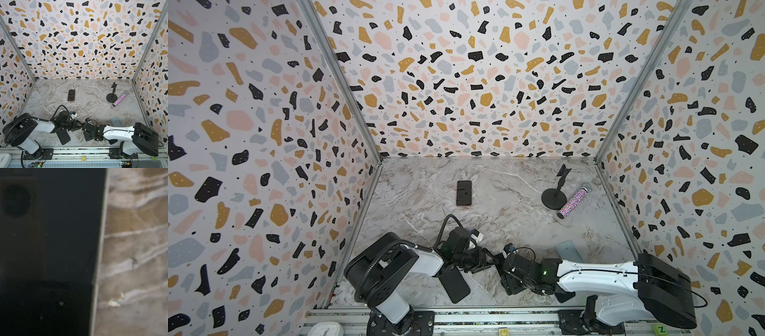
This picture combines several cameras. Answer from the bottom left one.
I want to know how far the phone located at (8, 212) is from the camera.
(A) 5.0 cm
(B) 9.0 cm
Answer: B
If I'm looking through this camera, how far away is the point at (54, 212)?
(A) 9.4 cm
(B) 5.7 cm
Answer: A
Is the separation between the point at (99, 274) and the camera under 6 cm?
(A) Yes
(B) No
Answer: B
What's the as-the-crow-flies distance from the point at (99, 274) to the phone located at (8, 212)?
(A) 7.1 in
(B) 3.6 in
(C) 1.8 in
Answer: C
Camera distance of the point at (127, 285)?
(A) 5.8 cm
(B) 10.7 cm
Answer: B
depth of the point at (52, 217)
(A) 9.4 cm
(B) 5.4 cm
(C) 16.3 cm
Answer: A
